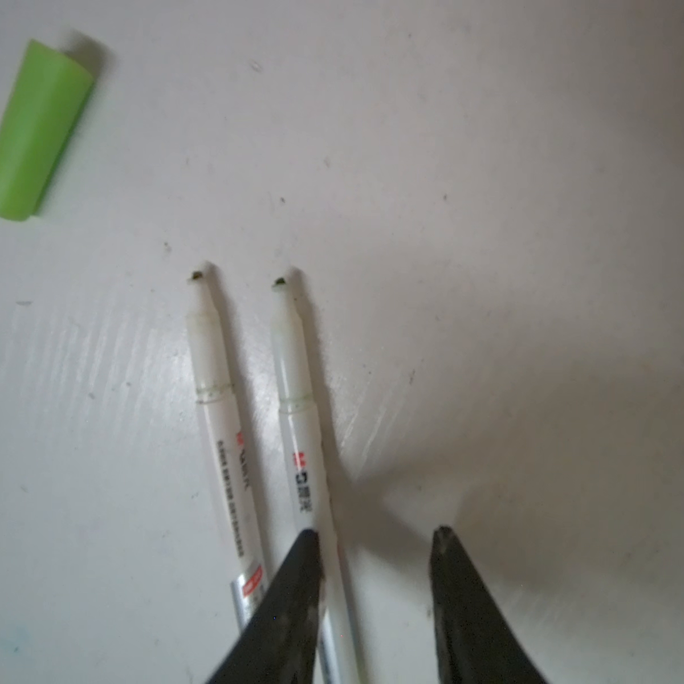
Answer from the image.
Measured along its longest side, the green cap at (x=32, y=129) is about 42mm.
